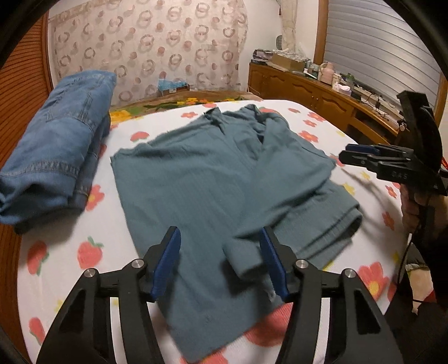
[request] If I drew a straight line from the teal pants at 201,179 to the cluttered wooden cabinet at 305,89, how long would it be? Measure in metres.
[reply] About 1.596 m, straight-line.
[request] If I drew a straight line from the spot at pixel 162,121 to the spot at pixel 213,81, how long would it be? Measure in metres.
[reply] About 1.834 m, straight-line.
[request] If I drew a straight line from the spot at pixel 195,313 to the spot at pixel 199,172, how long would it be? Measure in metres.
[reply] About 0.144 m, straight-line.
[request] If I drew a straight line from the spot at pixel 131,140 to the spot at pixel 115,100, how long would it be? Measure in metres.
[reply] About 1.791 m, straight-line.
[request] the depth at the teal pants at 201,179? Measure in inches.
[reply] Roughly 7.4 in.
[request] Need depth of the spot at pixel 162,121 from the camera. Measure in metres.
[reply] Looks like 0.303 m.
